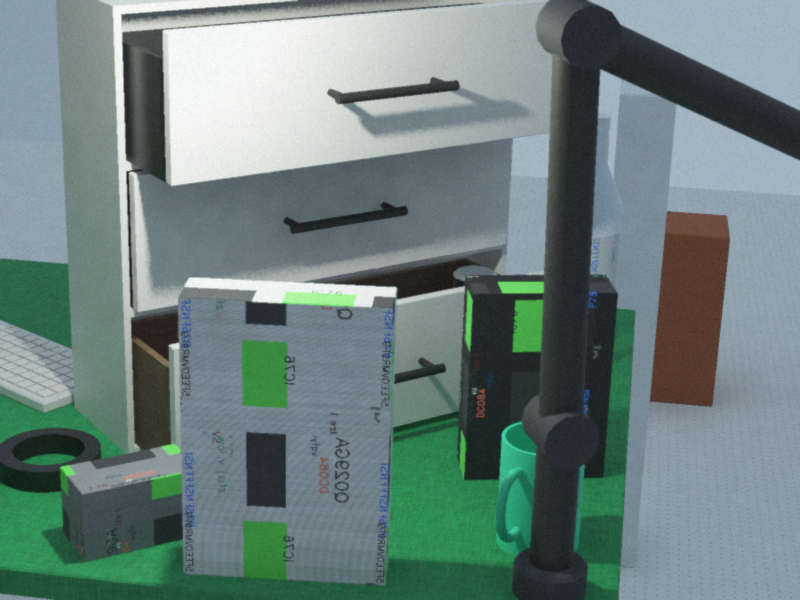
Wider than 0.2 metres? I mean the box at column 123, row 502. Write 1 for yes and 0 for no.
0
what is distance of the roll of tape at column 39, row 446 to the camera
Approximately 1.71 metres.
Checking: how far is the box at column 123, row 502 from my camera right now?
Approximately 1.50 metres.
